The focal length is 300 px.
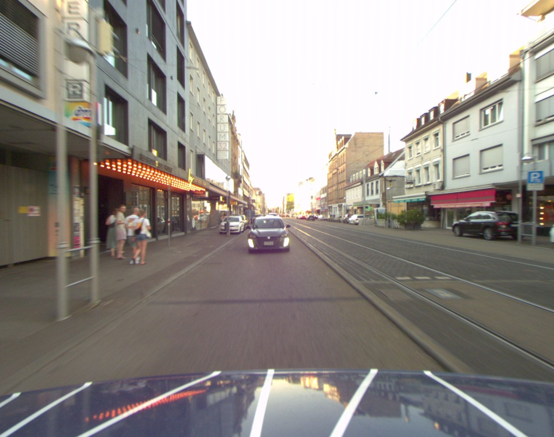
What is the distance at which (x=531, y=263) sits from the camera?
950 cm

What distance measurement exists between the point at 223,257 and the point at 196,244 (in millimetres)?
5086

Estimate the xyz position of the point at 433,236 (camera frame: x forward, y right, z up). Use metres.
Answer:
(21.47, 10.93, -1.26)

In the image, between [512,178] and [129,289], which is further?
[512,178]

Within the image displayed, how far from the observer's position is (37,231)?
31.1 feet

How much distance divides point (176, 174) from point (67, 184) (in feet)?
18.7

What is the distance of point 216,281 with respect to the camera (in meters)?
7.84

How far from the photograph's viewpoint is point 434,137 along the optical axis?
101 ft

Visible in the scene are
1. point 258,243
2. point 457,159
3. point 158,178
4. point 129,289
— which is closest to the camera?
point 129,289

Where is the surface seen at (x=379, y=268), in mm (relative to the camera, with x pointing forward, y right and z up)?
(8583, 2874, -1412)

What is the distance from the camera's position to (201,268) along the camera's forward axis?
9784mm

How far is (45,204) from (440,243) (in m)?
17.5

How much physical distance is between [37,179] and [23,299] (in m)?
5.25

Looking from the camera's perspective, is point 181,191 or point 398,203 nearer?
point 181,191

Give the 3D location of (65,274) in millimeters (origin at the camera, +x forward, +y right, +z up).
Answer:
(8402, -5924, -1570)

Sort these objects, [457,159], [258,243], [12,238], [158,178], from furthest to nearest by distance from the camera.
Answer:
[457,159] → [158,178] → [258,243] → [12,238]

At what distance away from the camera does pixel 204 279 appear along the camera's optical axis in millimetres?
8081

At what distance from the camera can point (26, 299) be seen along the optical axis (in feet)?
19.4

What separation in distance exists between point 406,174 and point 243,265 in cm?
3289

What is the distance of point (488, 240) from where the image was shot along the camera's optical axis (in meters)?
17.6

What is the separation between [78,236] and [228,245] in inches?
308

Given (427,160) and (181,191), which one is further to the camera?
(427,160)

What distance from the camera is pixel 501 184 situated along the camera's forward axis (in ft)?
65.2
